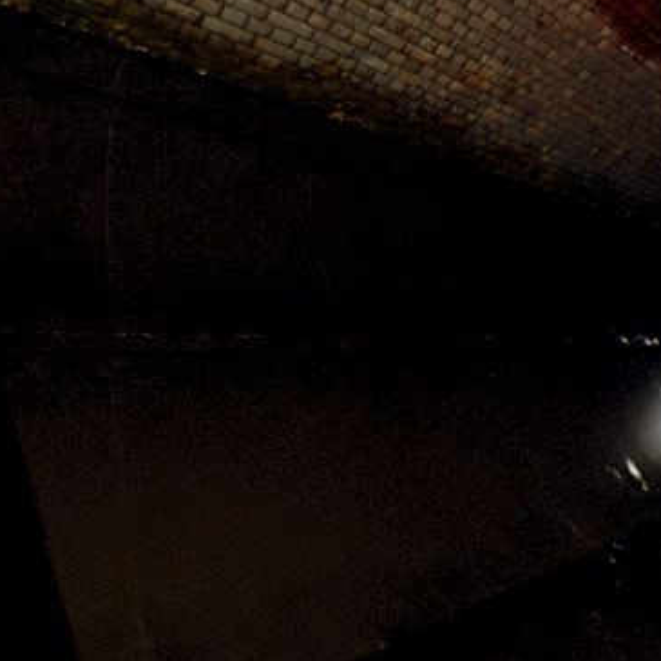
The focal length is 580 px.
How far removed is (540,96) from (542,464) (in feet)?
9.42

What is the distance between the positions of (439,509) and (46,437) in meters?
1.89

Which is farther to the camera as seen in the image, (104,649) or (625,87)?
(625,87)

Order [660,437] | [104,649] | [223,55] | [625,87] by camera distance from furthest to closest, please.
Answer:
[660,437]
[625,87]
[223,55]
[104,649]

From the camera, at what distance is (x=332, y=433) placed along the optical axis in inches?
127

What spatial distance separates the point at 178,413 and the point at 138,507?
1.47 ft

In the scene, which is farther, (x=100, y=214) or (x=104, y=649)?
(x=100, y=214)

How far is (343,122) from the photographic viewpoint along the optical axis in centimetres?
402

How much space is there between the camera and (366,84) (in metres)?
3.79

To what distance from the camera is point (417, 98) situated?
4024 mm

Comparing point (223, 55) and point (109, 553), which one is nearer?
point (109, 553)

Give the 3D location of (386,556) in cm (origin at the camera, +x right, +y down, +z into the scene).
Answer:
(29, 103, 293)

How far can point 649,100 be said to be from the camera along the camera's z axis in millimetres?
4808

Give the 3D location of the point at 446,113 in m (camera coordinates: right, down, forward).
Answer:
(0.90, -1.69, 4.22)

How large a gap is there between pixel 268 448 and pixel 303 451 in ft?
0.59

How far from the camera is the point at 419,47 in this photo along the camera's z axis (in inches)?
144

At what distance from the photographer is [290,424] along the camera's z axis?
10.2ft

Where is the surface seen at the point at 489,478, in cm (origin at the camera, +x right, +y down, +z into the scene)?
(98, 87, 358)

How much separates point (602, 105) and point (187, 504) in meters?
4.53

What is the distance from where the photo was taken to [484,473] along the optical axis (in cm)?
359

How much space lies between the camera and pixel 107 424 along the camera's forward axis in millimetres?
2680

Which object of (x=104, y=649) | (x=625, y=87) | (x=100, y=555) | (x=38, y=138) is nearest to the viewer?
(x=104, y=649)

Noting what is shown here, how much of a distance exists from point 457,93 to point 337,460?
9.08ft
